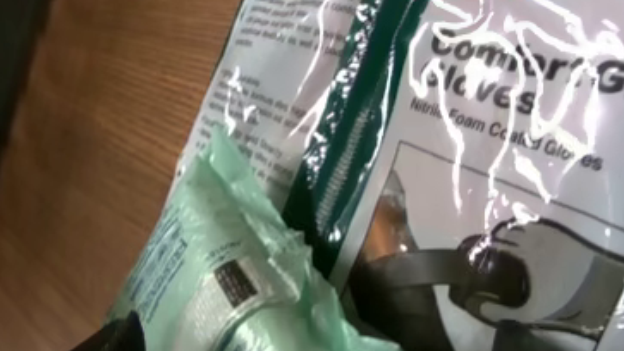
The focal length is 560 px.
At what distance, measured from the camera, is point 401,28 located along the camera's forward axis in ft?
0.397

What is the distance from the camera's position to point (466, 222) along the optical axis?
103 millimetres

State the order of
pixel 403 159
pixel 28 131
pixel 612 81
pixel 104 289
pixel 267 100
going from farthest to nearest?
pixel 28 131 > pixel 104 289 > pixel 267 100 > pixel 403 159 > pixel 612 81

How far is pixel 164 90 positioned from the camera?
21.6 centimetres

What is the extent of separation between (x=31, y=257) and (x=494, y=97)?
0.820 ft

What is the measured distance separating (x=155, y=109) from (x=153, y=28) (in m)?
0.039

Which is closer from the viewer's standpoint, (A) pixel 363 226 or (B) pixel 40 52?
(A) pixel 363 226

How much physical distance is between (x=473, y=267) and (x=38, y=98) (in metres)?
0.289

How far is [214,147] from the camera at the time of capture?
0.139 meters

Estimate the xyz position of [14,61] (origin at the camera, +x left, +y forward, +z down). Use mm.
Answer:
(186, 346, -72)

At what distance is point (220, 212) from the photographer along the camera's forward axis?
122mm

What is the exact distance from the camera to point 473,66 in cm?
10.6

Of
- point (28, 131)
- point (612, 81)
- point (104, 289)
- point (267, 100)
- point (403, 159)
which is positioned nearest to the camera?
point (612, 81)

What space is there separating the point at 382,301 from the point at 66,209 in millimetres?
193

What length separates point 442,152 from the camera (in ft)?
0.356

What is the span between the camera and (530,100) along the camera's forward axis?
0.098 meters

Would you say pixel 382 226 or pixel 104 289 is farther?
pixel 104 289

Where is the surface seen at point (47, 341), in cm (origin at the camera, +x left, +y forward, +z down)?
(11.4, 24.6, 7.1)

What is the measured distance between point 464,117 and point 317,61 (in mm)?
47

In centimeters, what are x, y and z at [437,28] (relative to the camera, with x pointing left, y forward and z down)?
(-2.6, 11.4, -3.1)

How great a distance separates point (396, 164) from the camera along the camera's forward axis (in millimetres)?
116

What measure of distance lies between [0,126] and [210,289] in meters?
0.306
